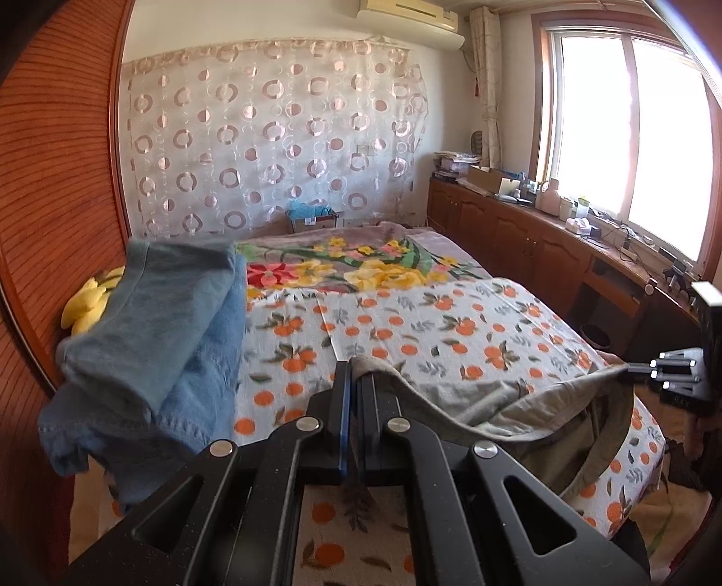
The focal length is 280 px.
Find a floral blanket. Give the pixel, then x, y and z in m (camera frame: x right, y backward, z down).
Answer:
[361,264], at (0.028, -1.103, -0.157)

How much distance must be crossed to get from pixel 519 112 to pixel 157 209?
2.694 m

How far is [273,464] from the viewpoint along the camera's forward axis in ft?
0.189

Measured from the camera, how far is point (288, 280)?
0.971m

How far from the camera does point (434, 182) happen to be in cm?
202.8

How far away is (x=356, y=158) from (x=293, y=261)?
1.159 metres

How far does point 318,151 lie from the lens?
1714 millimetres

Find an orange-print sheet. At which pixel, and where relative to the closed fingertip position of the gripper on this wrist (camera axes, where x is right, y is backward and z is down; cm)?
[451, 334], offset (13.2, -23.1, 0.7)

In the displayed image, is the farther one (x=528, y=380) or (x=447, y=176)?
(x=447, y=176)

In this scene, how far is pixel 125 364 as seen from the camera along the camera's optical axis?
13.6 cm

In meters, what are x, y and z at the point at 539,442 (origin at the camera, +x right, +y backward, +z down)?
(0.133, -0.150, 0.100)

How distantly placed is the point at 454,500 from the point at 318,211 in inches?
77.37

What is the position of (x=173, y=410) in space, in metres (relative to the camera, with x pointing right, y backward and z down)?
(-0.116, -0.142, 0.068)

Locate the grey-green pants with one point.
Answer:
[519,397]

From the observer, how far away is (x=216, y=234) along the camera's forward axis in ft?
5.791

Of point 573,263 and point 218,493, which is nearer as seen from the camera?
point 218,493

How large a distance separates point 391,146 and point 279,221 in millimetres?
994

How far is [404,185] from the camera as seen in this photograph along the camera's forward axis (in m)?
2.018

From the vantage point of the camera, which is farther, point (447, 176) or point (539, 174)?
point (447, 176)

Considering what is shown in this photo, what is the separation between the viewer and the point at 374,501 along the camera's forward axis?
17.9 centimetres
